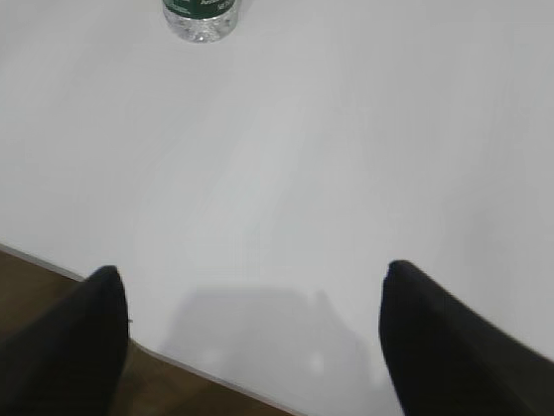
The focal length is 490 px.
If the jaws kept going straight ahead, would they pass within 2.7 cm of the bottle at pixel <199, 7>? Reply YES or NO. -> NO
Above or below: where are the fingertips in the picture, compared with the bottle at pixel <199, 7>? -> below
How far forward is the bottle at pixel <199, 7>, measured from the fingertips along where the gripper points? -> 0.28 m
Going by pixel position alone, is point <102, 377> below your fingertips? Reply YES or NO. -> YES
